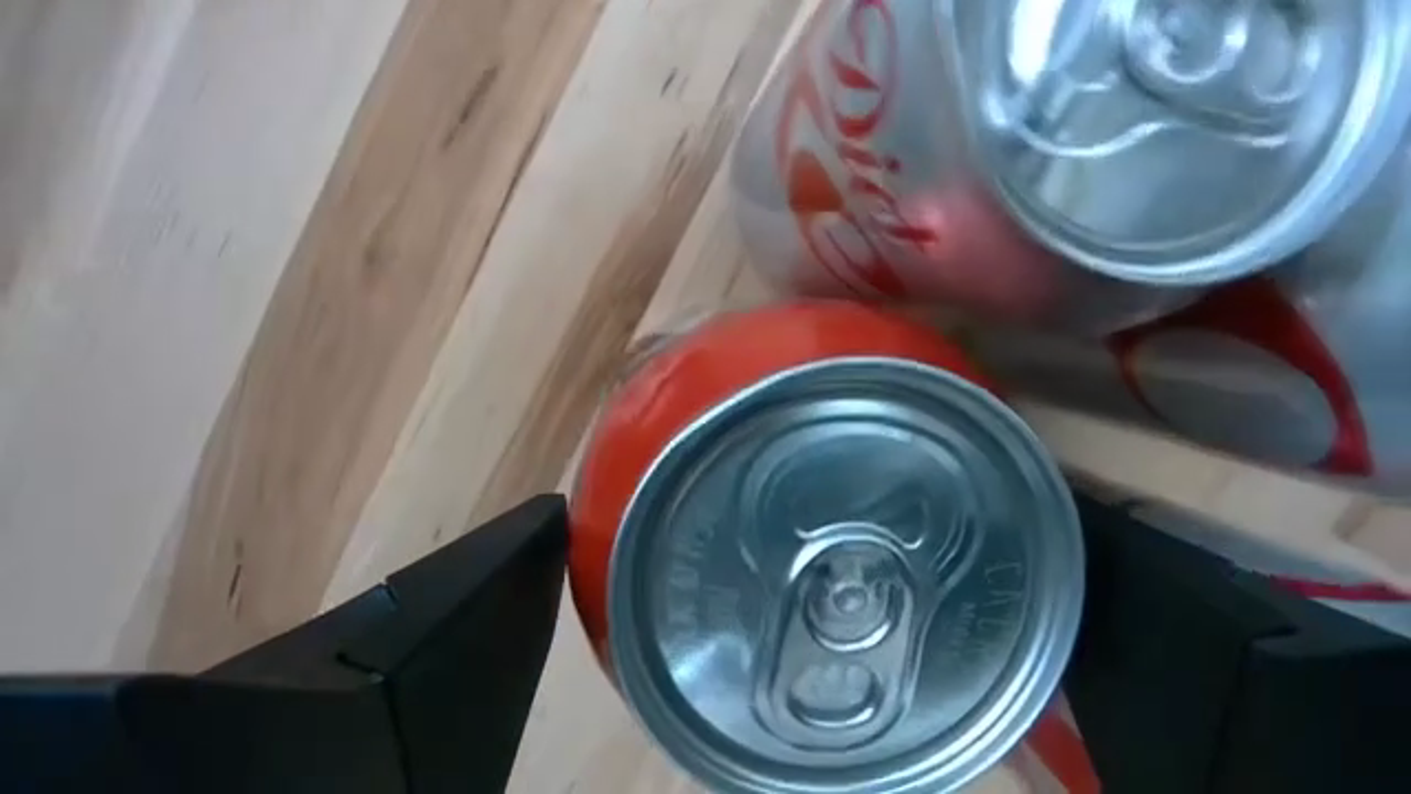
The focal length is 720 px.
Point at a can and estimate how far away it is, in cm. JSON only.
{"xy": [825, 541], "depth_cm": 8.1}
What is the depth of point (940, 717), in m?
0.09
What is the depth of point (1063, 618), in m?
0.08
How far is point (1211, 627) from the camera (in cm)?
6.6
